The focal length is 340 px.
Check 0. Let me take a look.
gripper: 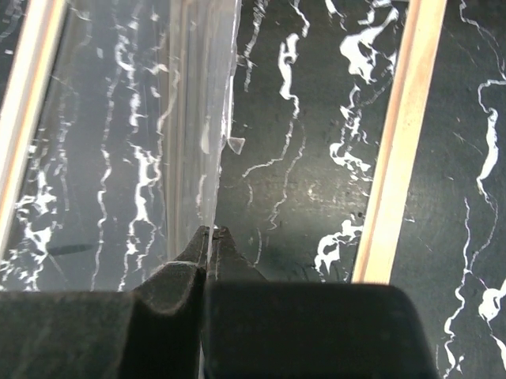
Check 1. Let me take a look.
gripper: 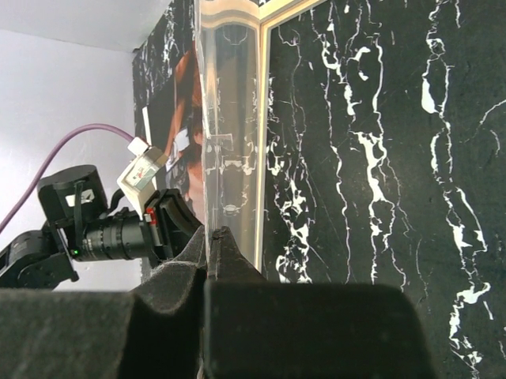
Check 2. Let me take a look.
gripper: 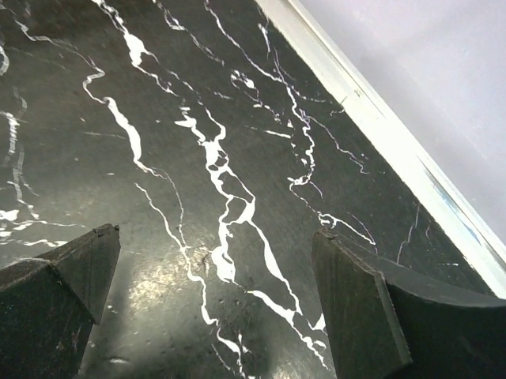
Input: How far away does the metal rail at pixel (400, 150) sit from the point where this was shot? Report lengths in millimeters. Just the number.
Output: 266
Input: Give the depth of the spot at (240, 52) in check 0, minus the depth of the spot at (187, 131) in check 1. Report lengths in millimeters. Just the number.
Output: -321
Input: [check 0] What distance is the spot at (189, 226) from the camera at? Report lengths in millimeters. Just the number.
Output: 268
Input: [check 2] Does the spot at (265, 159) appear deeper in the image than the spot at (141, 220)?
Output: yes
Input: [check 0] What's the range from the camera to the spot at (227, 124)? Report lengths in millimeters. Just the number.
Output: 272
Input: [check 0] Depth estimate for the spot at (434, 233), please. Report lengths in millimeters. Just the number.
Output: 240
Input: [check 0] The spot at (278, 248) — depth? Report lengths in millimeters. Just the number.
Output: 255
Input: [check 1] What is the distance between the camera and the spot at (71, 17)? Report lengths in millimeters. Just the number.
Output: 739
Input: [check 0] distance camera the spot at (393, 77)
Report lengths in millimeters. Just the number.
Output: 253
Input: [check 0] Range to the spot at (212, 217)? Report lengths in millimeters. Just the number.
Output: 266
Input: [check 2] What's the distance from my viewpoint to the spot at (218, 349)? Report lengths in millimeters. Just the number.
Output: 177
